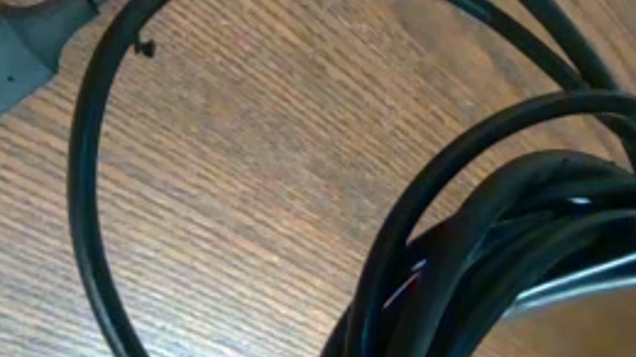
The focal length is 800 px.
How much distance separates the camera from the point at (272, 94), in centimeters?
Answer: Approx. 18.0 cm.
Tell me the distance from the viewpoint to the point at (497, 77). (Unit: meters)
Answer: Approx. 0.215 m.
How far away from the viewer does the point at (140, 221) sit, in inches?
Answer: Approx. 6.8 in.
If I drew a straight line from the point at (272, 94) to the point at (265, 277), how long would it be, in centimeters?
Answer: Approx. 4.5 cm.
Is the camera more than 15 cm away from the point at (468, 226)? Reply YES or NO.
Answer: NO.
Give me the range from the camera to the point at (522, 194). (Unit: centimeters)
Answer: Approx. 10.1 cm.
